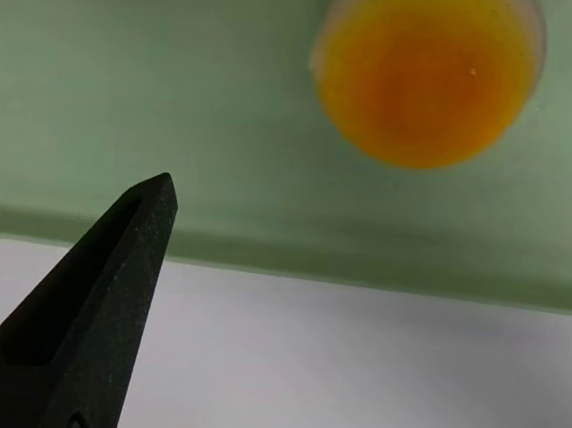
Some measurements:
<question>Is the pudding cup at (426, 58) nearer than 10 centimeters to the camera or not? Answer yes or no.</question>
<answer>No</answer>
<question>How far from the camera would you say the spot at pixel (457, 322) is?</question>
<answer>22.2 centimeters</answer>
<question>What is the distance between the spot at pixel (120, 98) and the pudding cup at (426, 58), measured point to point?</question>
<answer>11.3 centimeters</answer>
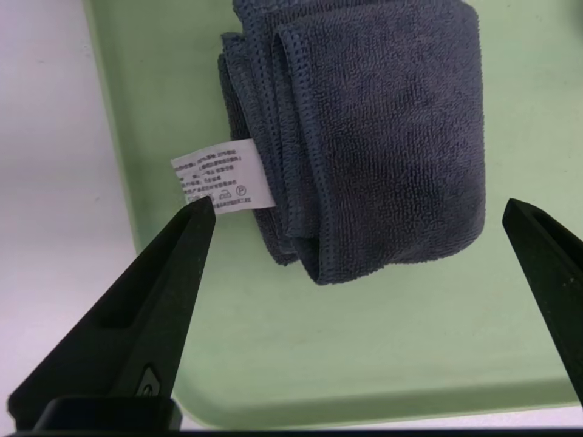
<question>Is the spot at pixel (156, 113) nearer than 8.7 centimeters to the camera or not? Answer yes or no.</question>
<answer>No</answer>
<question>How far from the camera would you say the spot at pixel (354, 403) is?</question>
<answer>19.8 centimeters</answer>
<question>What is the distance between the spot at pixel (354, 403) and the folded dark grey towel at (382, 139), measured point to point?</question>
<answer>14.0 centimeters</answer>
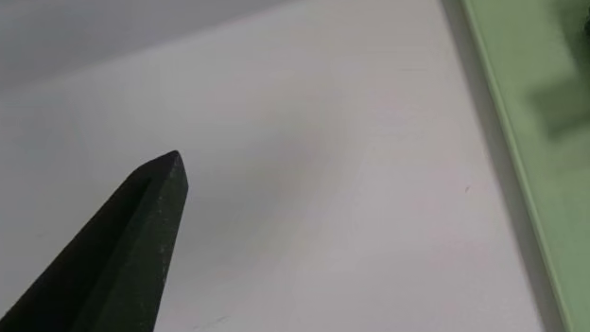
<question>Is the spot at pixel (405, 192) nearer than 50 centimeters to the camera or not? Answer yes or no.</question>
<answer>Yes</answer>
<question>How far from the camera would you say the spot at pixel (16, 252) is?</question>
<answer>29.6 centimeters</answer>
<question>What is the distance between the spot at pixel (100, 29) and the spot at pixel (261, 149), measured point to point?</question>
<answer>9.5 centimeters</answer>
